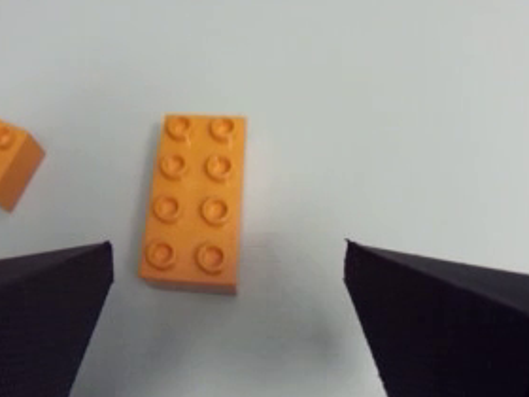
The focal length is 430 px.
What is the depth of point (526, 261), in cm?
14.2
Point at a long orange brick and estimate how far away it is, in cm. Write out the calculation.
Pixel: (195, 195)
Endpoints: (149, 198), (240, 204)
Size in pixels = √((240 − 149)² + (204 − 198)²) = 91 px
True size ≈ 3.0 cm
Depth = focal length × true size ÷ size in pixels = 430 × 3.0 ÷ 91 = 14.2 cm
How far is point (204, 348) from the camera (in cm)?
13.5
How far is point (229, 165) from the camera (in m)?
0.149
